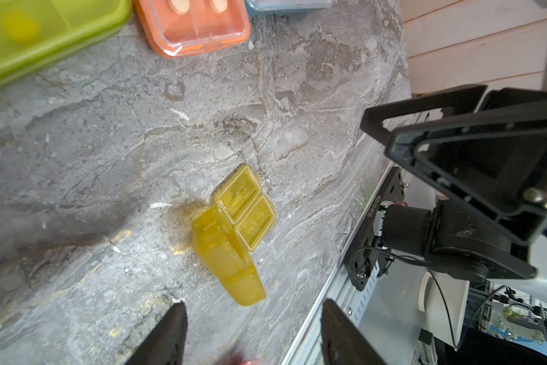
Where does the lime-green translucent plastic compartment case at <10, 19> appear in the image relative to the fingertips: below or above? above
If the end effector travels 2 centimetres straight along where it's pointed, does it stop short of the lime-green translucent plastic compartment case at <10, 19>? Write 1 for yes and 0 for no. 1
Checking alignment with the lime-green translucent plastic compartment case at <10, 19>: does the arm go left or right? left
